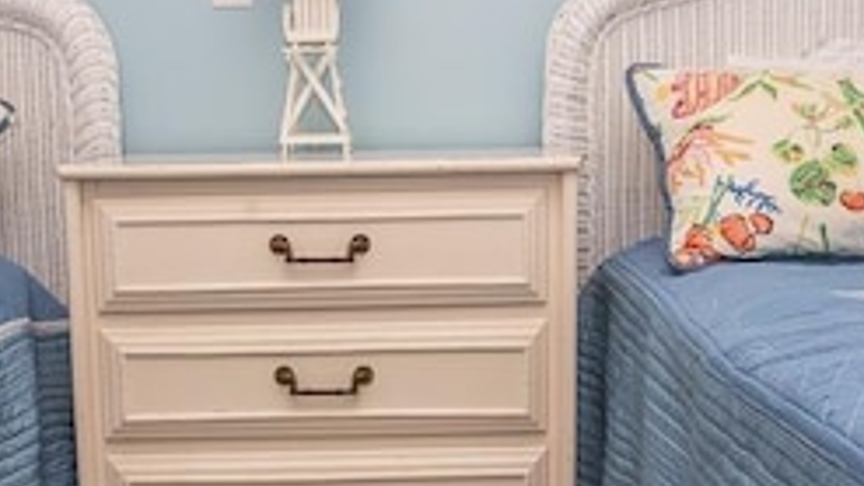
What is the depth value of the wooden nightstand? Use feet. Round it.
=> 6 ft
